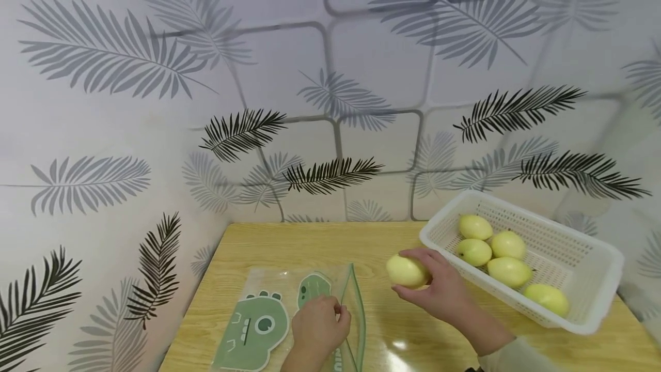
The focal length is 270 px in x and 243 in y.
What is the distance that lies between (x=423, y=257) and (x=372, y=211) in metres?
0.359

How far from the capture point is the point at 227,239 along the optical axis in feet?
2.743

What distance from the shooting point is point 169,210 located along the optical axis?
2.076 ft

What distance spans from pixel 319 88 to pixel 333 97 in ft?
0.119

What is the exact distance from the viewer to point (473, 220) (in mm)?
717

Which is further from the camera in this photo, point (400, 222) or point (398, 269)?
point (400, 222)

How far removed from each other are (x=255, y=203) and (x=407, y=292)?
0.525m

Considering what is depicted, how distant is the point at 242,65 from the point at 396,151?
40.0 cm

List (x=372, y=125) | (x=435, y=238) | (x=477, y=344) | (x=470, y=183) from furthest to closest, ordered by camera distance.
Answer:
1. (x=470, y=183)
2. (x=435, y=238)
3. (x=372, y=125)
4. (x=477, y=344)

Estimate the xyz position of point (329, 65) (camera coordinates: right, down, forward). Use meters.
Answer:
(0.001, -0.259, 0.514)

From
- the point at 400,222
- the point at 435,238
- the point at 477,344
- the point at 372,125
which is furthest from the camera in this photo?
the point at 400,222

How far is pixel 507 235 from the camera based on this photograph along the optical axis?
0.661 m

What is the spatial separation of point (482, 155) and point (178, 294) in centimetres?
82.4

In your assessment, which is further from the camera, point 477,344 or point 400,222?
point 400,222

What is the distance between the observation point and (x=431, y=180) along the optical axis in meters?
0.736

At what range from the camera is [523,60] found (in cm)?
49.3

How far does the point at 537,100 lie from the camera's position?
1.762 feet

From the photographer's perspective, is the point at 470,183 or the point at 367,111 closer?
the point at 367,111

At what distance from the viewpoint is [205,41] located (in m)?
0.481

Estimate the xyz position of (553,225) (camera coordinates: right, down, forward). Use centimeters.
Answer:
(53.9, 10.4, 64.3)

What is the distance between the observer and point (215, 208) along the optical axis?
798 mm

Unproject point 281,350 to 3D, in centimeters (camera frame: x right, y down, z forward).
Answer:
(-10.1, 38.3, 56.2)

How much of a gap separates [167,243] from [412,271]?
54.8 centimetres
